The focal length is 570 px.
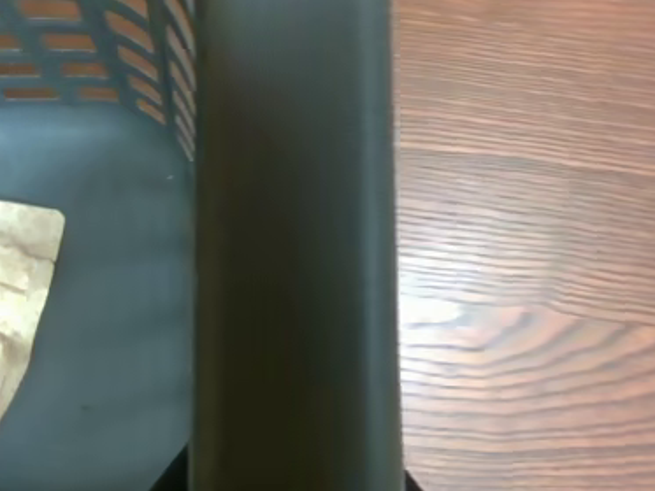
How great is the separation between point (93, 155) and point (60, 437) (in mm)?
143

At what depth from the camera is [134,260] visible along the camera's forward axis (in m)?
0.284

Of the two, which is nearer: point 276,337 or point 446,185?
point 276,337

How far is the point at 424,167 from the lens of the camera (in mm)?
334

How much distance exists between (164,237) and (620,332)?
26.4 cm

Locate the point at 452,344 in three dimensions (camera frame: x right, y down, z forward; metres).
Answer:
(0.070, 0.056, 0.326)

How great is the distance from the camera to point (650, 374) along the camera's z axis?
339mm

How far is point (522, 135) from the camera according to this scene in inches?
13.54

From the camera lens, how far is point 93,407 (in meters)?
0.275

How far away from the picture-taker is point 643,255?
346mm

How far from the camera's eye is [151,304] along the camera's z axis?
283mm

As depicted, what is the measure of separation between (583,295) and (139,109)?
0.878 feet

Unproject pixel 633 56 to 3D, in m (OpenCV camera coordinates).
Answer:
(0.184, -0.114, 0.357)

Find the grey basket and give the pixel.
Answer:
(288, 200)

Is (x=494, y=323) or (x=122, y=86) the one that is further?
(x=494, y=323)

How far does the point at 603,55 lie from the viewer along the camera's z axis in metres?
0.355

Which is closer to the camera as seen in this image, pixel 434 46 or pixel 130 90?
pixel 130 90

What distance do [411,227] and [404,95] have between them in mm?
77
